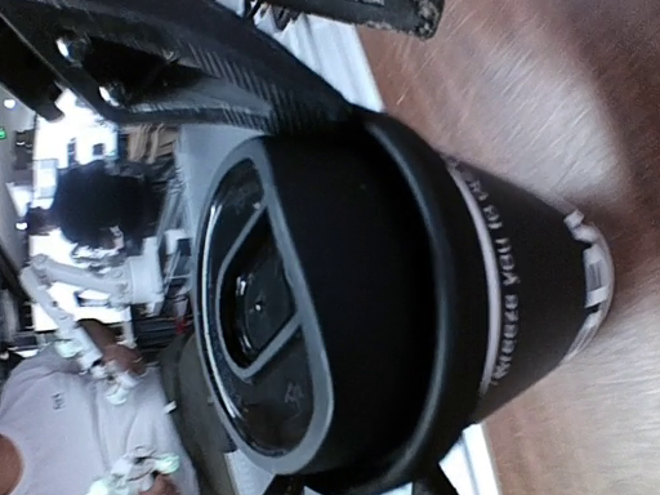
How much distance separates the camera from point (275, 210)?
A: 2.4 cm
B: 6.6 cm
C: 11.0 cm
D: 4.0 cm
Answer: B
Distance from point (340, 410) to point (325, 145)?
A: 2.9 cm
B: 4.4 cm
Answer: B
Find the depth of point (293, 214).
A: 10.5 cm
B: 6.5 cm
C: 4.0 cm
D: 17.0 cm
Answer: B
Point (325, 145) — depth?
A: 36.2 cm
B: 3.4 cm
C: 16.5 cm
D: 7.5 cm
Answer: D
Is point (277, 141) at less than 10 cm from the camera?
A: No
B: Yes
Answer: B
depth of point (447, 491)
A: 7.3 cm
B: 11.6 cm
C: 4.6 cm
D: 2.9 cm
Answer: A
